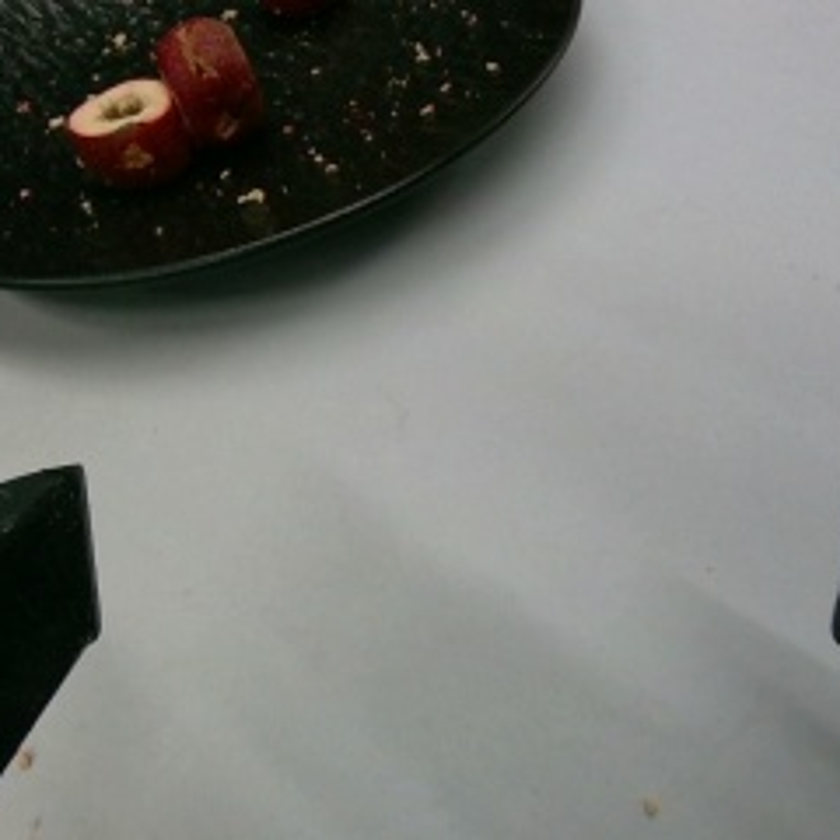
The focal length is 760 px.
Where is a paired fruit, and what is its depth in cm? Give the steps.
Position in the image: (162, 106)
Edge pixels: (80, 162), (180, 112)
Span in the image = √((180 - 80)² + (162 - 112)²) = 112 px
Actual span ≈ 2.8 cm
Distance from the camera = focal length · actual span / span in the image = 760 · 2.8 / 112 = 19.0 cm
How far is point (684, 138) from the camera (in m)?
0.190
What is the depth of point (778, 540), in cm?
12.5
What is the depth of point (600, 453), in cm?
14.1
